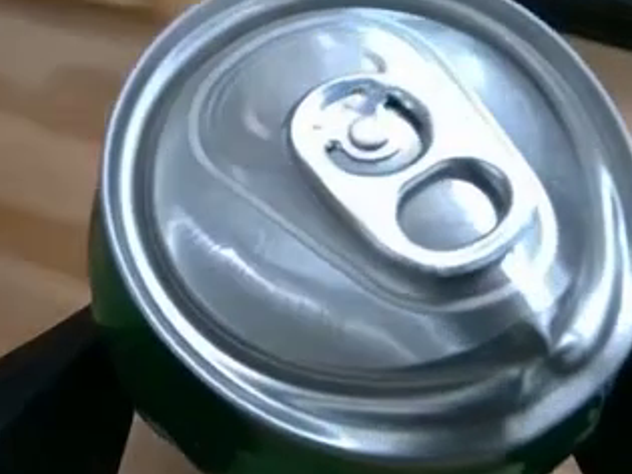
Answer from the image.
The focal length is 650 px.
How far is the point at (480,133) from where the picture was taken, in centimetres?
8 centimetres.

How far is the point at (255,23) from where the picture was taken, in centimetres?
9 centimetres.

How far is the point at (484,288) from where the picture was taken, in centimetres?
8 centimetres.

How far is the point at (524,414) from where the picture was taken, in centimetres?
7 centimetres.

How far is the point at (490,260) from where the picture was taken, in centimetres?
8 centimetres.

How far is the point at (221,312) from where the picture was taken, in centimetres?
7 centimetres.

